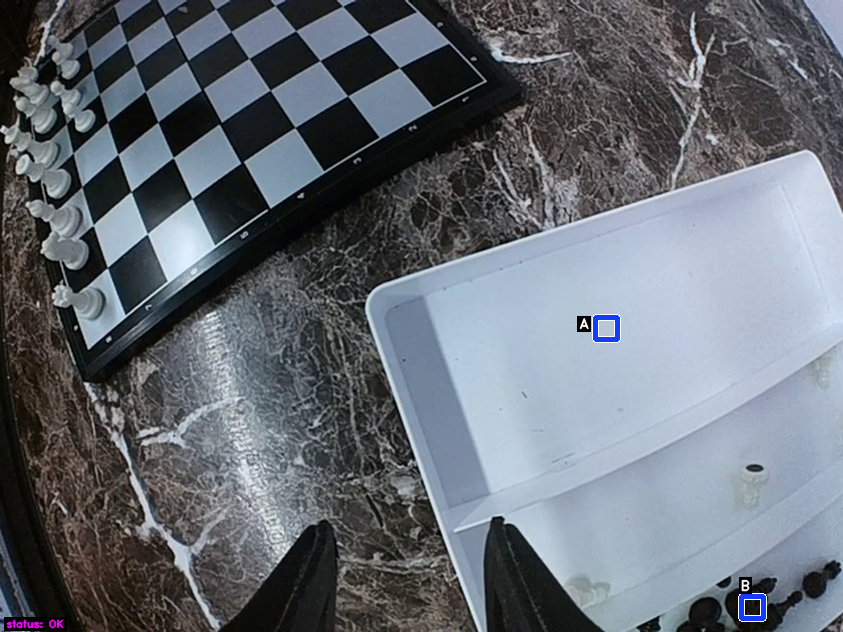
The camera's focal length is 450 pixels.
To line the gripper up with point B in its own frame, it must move 13.5 cm down.
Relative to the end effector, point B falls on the right.
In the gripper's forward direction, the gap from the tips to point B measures 1.9 cm.
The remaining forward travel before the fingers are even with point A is 11.9 cm.
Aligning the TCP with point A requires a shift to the right.
